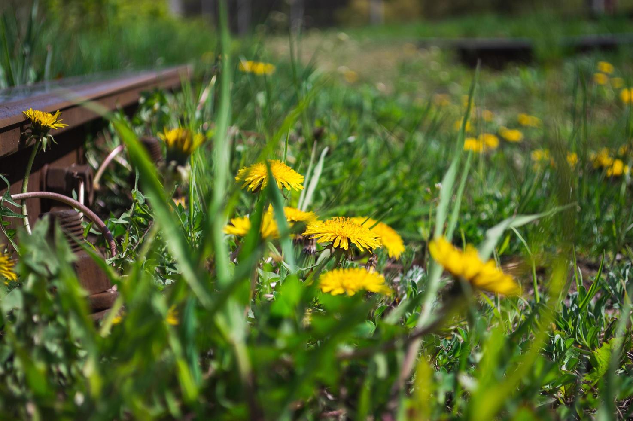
If I drew a straight line from the rusted metal bolt at column 83, row 259 to the curved metal rod at column 75, row 206, how long would it be?

About 0.079 m.

Distance from the spot at pixel column 284, row 178 to the dandelion stem at column 26, row 184?

About 0.237 m.

I'd like the distance from the camera to the spot at pixel column 38, row 263.

About 0.577 m.

Tell me: the spot at pixel column 105, row 200 or the dandelion stem at column 26, row 184, which is nearer the camera?

The dandelion stem at column 26, row 184.

Estimate the distance between the camera and the curved metal rod at column 75, row 206.

About 0.712 m.

how far away is the spot at pixel column 284, row 178 from the camera in this shot

About 0.716 m.

I'd like the distance from the camera to the rusted metal bolt at column 83, row 259.

About 0.652 m.

Estimate the real-world distance between the spot at pixel column 323, row 228 and the spot at pixel column 105, row 200.

About 0.374 m.

